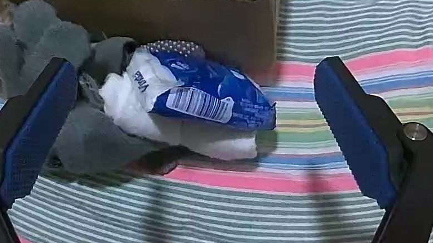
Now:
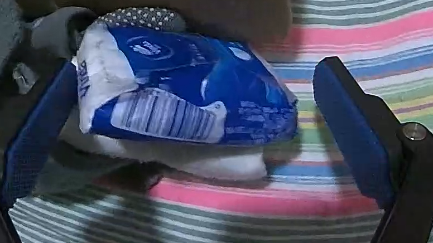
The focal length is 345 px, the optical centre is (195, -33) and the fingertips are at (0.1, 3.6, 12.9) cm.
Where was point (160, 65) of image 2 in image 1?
[191, 75]
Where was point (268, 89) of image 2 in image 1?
[257, 95]
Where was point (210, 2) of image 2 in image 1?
[221, 41]
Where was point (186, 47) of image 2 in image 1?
[205, 67]
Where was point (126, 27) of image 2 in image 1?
[164, 52]
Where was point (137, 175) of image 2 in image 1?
[160, 159]
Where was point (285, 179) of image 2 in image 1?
[268, 165]
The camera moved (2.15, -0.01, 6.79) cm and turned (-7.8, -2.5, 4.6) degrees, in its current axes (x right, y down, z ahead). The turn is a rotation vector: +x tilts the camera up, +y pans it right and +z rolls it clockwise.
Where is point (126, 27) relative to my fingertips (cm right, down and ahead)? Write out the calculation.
Same point in image 1: (164, 52)
Lens distortion: small
Corrected for the turn = (164, 52) rotated by (7.8, 2.5, -4.6) degrees = (185, 5)
Disparity in x = 185 - 126 = 59 px
Pixels from centre = 185 - 195 = -10 px
Depth = (focal length × move right - pixels from centre × move ahead) / disparity = (345 × 2.15 - (-10) × 6.79) / 59 = (741.75 - (-67.9)) / 59 = 809.65 / 59 = 13.7 cm
Right of the camera = (x - centre x) × depth / focal length = (126 - 195) × 13.7 / 345 = -2.7 cm
Down from the camera = (y - centre y) × depth / focal length = (27 - (-33)) × 13.7 / 345 = 2.4 cm
Offset = (right, down, depth) - fingertips = (-2.7, 2.4, 13.7) - (0.1, 3.6, 12.9) = (-2.8, -1.2, 0.8) cm
Between the fingers? maybe
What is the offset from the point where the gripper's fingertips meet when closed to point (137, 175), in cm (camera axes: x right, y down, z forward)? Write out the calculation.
Same point in image 1: (160, 159)
Lens distortion: large, but it mostly cancels out here
Corrected for the turn = (160, 159) rotated by (7.8, 2.5, -4.6) degrees = (190, 103)
Disparity in y = 103 - 175 = -72 px
Pixels from centre = 103 - (-33) = 136 px
Depth = (focal length × move down - pixels from centre × move ahead) / disparity = (345 × (-0.01) - 136 × 6.79) / (-72) = (-3.45 - 923.44) / (-72) = -926.89 / (-72) = 12.9 cm
Right of the camera ≈ -2.5 cm
Down from the camera ≈ 9.1 cm
Offset = (right, down, depth) - fingertips = (-2.5, 9.1, 12.9) - (0.1, 3.6, 12.9) = (-2.6, 5.5, 0.0) cm
Between the fingers? no
